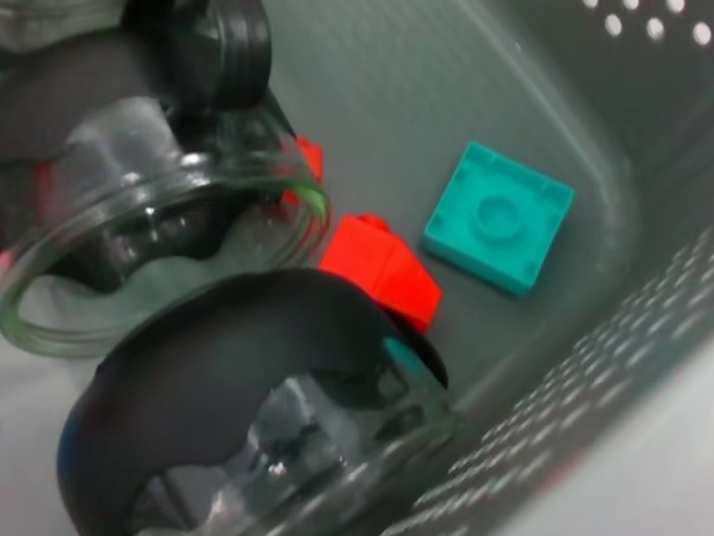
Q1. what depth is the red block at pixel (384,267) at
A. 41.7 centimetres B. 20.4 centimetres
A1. B

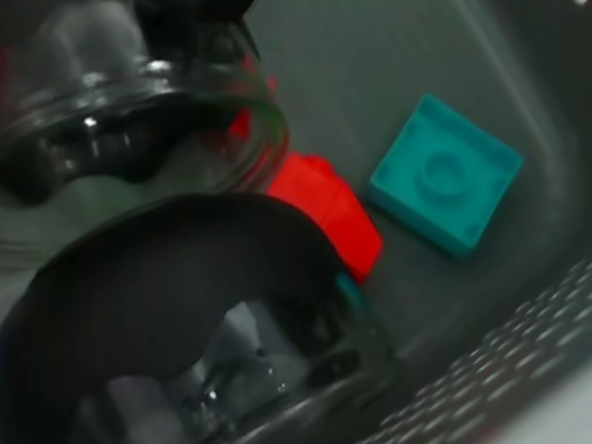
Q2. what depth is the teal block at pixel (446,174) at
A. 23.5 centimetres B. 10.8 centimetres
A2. A

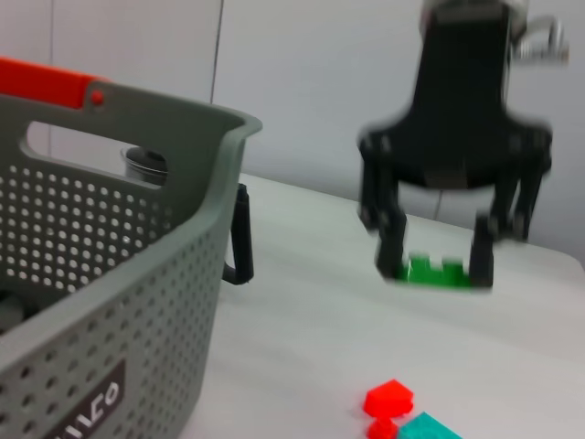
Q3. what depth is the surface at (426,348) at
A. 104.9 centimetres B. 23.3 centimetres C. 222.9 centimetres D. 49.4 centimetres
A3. D

